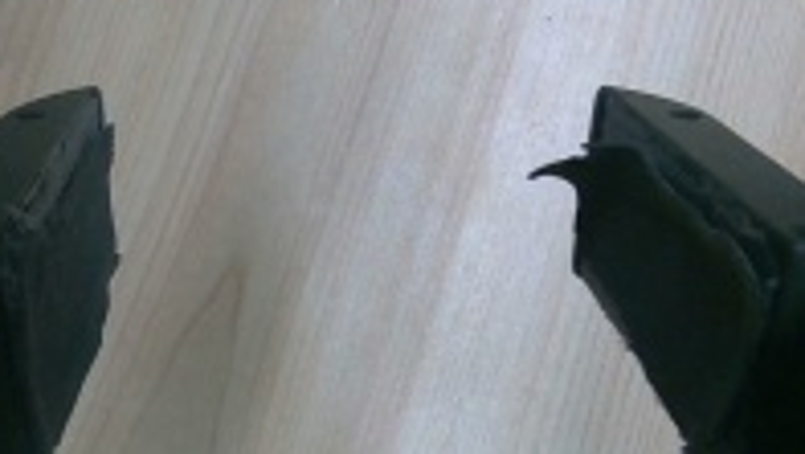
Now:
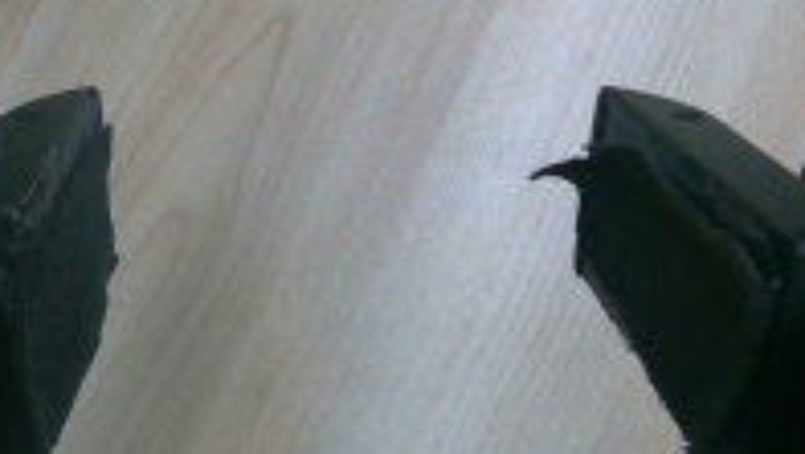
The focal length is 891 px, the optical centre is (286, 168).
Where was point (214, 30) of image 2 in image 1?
[162, 297]
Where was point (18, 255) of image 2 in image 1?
on the gripper
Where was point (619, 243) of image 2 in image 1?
on the gripper
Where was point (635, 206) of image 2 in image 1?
on the gripper
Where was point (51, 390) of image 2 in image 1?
on the gripper
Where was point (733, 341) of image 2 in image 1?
on the gripper
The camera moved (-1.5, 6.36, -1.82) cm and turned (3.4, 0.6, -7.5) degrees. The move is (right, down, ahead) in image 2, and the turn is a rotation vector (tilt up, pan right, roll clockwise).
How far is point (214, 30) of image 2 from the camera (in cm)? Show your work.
Match in image 1: (162, 297)
Lens distortion: small
Without the rotation = (162, 297) rotated by (-3.4, -0.6, 7.5) degrees = (132, 333)
Disparity in y = 333 - 30 = 303 px
Pixels from centre = 333 - 168 = 165 px
Depth = (focal length · move down - pixels from centre · move ahead) / disparity = (891 · 6.36 - 165 · (-1.82)) / 303 = (5666.76 - (-300.3)) / 303 = 5967.06 / 303 = 19.7 cm
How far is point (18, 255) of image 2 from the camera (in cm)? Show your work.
Match in image 1: it moves with the camera, so can't triangulate
Depth by eye ≈ 7.7 cm
